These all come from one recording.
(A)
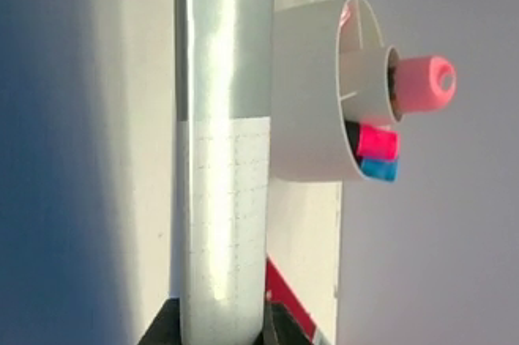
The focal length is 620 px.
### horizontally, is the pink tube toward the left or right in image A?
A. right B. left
A

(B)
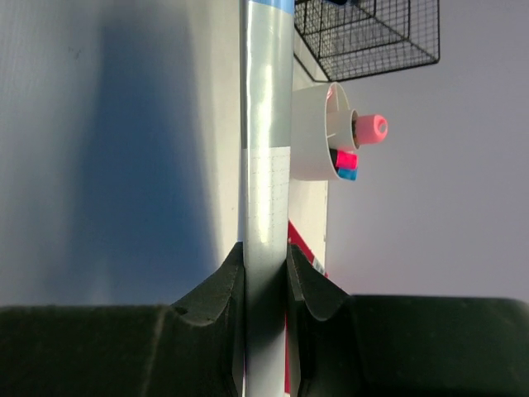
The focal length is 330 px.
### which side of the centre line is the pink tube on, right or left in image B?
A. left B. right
B

